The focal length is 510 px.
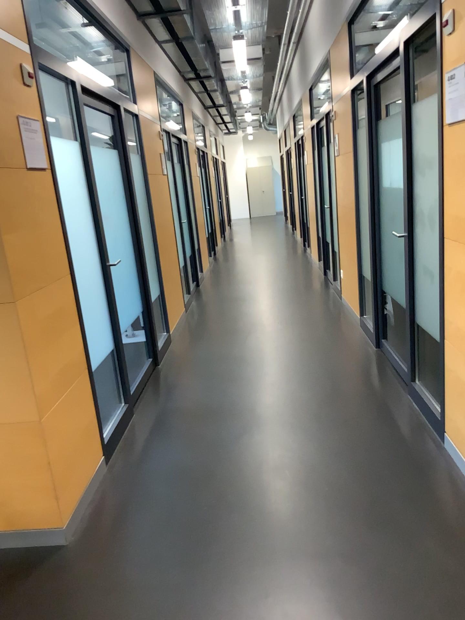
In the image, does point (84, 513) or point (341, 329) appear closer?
point (84, 513)

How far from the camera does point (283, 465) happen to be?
8.68 ft

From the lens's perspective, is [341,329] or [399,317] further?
[341,329]

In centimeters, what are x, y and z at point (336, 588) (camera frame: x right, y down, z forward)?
(37, 99, 182)

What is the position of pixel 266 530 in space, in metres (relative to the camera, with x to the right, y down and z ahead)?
(0.14, 0.93, 2.17)

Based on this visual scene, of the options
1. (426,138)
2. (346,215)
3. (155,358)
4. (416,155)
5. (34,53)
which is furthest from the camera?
(346,215)

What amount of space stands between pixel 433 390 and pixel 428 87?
1.56m

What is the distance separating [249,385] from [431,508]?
170 cm

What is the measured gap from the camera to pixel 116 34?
400 centimetres

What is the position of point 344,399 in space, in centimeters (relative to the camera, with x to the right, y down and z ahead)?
(71, 59, 332)

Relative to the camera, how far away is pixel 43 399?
2.16 m

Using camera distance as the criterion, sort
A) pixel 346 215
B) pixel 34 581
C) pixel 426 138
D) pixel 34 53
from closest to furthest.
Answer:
pixel 34 581, pixel 34 53, pixel 426 138, pixel 346 215

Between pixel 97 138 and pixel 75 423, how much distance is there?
1871 mm

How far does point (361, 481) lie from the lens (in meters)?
2.43

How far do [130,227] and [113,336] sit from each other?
3.60ft

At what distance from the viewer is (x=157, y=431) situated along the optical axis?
3152 millimetres

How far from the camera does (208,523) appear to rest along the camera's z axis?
7.39 feet

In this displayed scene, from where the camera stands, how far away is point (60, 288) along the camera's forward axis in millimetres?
2422

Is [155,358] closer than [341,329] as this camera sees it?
Yes

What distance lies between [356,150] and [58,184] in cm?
273

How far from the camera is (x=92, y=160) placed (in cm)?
313

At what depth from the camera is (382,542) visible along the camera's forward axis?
2.03 metres

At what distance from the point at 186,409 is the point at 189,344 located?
1.35 m
